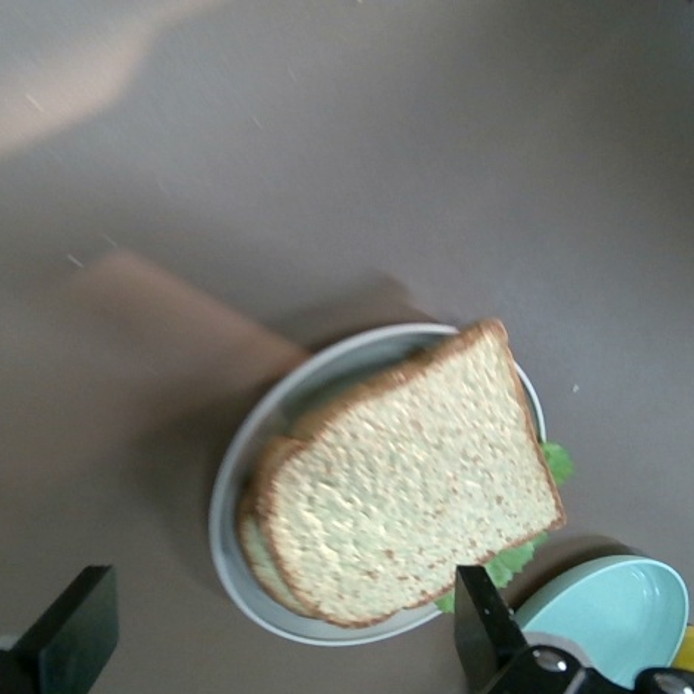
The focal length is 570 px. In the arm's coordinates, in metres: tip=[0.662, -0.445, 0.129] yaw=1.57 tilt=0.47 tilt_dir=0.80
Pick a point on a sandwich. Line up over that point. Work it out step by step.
Sandwich: at (405, 495)
Going straight down, the gripper lands at: (206, 384)
Gap right in the image ≈ 0.082 m
Gap up in the image ≈ -0.050 m
Image right, in the arm's axes = (cos(yaw), sin(yaw)) = (cos(1.57), sin(1.57)) = (0.001, 1.000)
Image up, in the arm's axes = (-sin(yaw), cos(yaw)) = (-1.000, 0.001)
Move = gap right × image right + gap up × image up = 0.082 × (0.001, 1.000) + (-0.050) × (-1.000, 0.001) = (0.050, 0.082) m
Goal = tip + move = (0.662, -0.445) + (0.050, 0.082) = (0.712, -0.363) m
Length of the move = √(0.050² + 0.082²) = 0.096 m
Lined up already (within 0.02 m)? 0.096 ≥ 0.02, so no
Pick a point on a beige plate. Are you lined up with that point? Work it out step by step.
Beige plate: at (234, 480)
Going straight down, the gripper lands at: (206, 384)
Gap right in the image ≈ 0.006 m
Gap up in the image ≈ -0.045 m
Image right, in the arm's axes = (cos(yaw), sin(yaw)) = (cos(1.57), sin(1.57)) = (0.001, 1.000)
Image up, in the arm's axes = (-sin(yaw), cos(yaw)) = (-1.000, 0.001)
Move = gap right × image right + gap up × image up = 0.006 × (0.001, 1.000) + (-0.045) × (-1.000, 0.001) = (0.045, 0.006) m
Goal = tip + move = (0.662, -0.445) + (0.045, 0.006) = (0.707, -0.439) m
Length of the move = √(0.045² + 0.006²) = 0.045 m
Lined up (within 0.02 m)? 0.045 ≥ 0.02, so no
